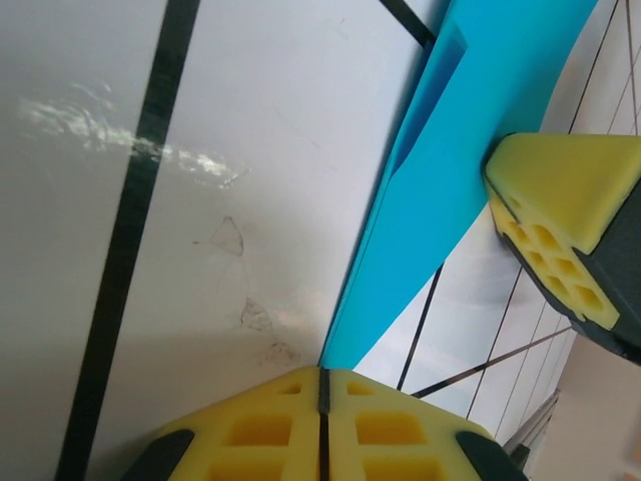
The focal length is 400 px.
What's the range from the camera to pixel [519, 345]? -> around 25.7 centimeters
What's the range from the camera to pixel [220, 186]? -> around 6.0 centimeters
What's the range from the camera to pixel [305, 107]? -> around 6.8 centimeters
What's the range from the camera to pixel [242, 226]? -> around 6.5 centimeters
